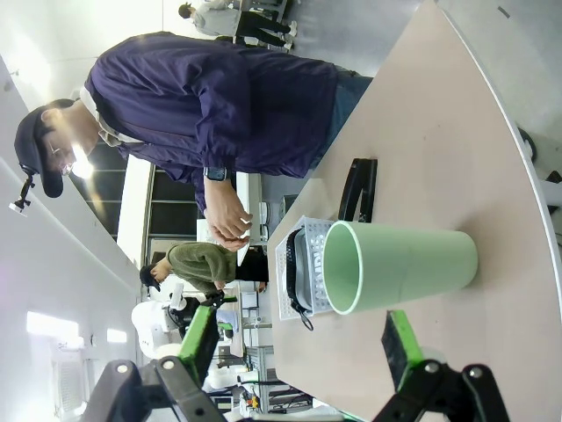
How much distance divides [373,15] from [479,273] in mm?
2145

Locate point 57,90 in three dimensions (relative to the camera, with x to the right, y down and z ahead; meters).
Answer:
(-3.178, -1.807, 3.433)

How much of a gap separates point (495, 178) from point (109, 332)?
4.237 metres

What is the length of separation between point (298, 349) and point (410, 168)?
2.315ft

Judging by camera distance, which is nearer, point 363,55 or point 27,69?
point 363,55

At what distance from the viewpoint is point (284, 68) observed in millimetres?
682

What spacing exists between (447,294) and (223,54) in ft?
1.956

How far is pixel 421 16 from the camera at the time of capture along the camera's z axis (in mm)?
366

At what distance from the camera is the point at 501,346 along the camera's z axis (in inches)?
9.91

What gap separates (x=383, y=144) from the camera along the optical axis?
0.499 meters

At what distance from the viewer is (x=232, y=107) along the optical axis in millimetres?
590

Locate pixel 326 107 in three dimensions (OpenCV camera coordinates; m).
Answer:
(0.108, -0.266, 0.731)

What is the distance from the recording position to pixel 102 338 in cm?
315.6

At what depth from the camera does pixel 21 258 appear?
179.6 cm

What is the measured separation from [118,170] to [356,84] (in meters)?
5.220

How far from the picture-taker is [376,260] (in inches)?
9.88

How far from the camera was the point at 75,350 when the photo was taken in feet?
7.920

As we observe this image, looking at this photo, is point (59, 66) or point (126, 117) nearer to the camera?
point (126, 117)

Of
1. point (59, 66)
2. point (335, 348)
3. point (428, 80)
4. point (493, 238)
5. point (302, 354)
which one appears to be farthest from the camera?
point (59, 66)

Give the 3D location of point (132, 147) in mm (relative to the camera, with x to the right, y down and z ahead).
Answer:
(-412, -194, 793)

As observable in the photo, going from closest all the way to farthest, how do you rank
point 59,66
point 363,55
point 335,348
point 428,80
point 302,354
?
point 428,80 < point 335,348 < point 302,354 < point 363,55 < point 59,66

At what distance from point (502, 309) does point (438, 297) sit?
10.5 cm

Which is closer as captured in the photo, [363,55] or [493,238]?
[493,238]
